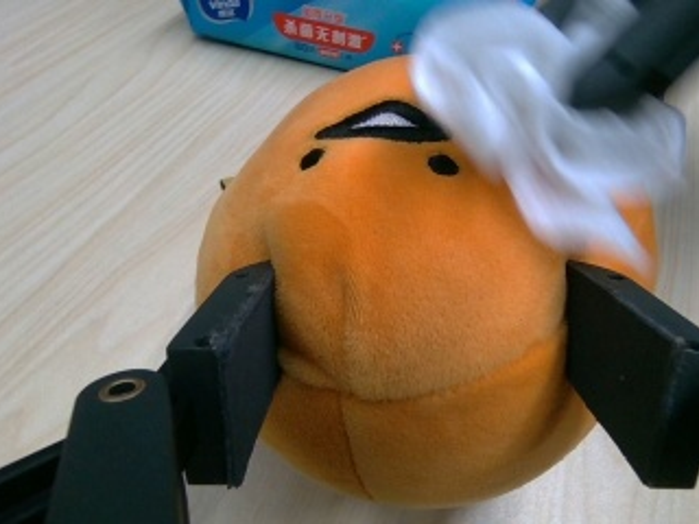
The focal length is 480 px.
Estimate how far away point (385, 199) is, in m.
0.080
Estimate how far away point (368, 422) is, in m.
0.080
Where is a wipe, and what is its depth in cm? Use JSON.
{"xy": [496, 62], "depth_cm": 8.3}
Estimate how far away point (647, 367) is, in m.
0.069
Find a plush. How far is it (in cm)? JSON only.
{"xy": [427, 413], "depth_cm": 7.9}
